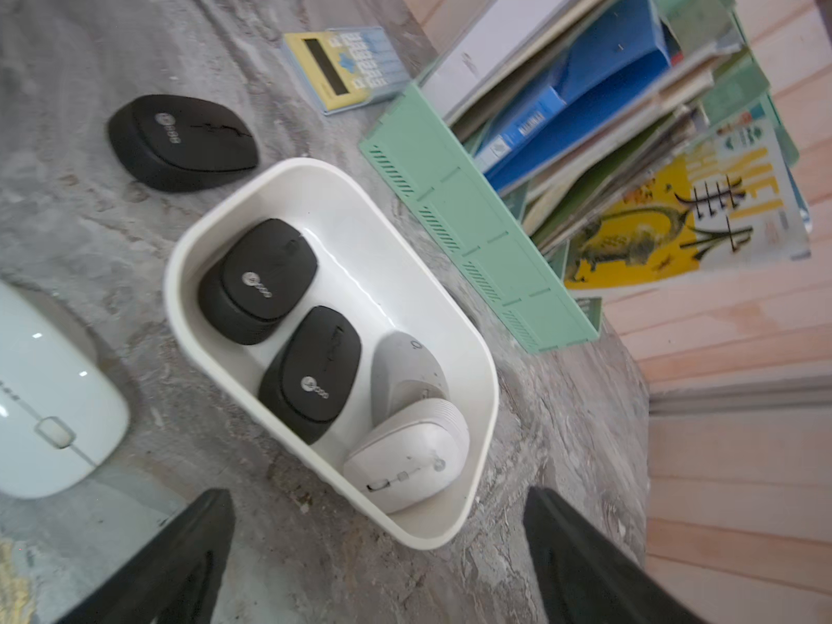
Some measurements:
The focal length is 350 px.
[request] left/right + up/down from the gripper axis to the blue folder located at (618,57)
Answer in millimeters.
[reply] right 181mm / up 129mm
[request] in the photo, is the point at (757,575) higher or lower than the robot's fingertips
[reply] lower
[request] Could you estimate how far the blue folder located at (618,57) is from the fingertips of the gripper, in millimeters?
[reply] 342mm
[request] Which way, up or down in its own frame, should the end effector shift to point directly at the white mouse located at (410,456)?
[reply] down
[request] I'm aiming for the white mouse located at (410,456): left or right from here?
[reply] right
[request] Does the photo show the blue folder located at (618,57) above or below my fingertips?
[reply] above
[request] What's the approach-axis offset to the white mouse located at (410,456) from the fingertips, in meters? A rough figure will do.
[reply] 0.11m
